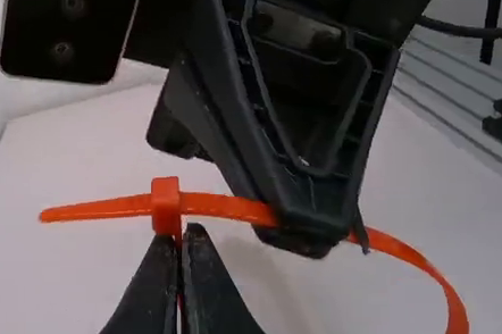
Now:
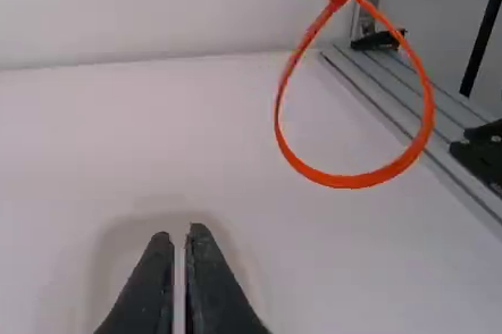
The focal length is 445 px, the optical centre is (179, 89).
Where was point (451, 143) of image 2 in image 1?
[483, 119]
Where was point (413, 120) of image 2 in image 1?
[439, 100]
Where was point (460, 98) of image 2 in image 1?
[482, 67]
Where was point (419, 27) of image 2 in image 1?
hidden
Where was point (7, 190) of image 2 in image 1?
[45, 240]
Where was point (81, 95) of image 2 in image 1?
[101, 128]
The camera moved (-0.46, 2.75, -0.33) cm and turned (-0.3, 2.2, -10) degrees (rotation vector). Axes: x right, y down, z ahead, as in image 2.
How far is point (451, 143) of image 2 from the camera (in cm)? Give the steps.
Same point in image 1: (483, 119)
Lens distortion: small
With the camera's turn undone = (483, 119) rotated by (0.3, -2.2, 10) degrees = (449, 166)
Disparity in y = 166 − 143 = 23 px
Pixels from centre = 166 − 89 = 77 px
Depth = (focal length × move down − pixels from centre × move ahead) / disparity = (445 × 2.75 − 77 × (-0.33)) / 23 = (1223.75 − (-25.41)) / 23 = 1249.16 / 23 = 54.3 cm
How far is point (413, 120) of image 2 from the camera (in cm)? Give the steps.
Same point in image 1: (439, 100)
Lens distortion: small
With the camera's turn undone = (439, 100) rotated by (0.3, -2.2, 10) degrees = (411, 140)
Disparity in y = 140 − 120 = 20 px
Pixels from centre = 140 − 89 = 51 px
Depth = (focal length × move down − pixels from centre × move ahead) / disparity = (445 × 2.75 − 51 × (-0.33)) / 20 = (1223.75 − (-16.83)) / 20 = 1240.58 / 20 = 62.0 cm
